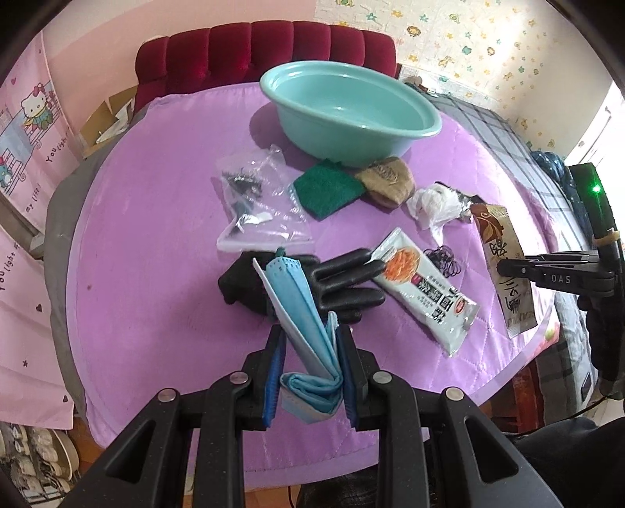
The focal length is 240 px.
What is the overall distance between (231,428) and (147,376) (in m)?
0.19

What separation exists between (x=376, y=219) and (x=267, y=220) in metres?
0.13

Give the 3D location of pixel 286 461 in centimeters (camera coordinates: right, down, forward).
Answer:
(-1.9, 16.7, 16.1)

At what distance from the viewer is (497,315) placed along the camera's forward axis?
0.25m

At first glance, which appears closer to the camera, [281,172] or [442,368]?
[442,368]

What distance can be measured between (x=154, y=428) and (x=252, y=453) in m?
0.16

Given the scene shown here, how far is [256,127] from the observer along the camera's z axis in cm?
34.3

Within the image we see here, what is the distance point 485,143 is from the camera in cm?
89.7

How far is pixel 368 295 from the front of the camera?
0.723 ft

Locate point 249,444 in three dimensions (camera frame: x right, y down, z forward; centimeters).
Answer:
(-5.1, 15.0, 16.4)

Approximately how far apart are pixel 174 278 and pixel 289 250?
0.413ft

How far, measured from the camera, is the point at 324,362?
0.311ft

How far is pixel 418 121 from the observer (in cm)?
29.8

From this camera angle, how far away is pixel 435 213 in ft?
0.85

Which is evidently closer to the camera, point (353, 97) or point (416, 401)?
point (416, 401)

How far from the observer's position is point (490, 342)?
22.8 cm
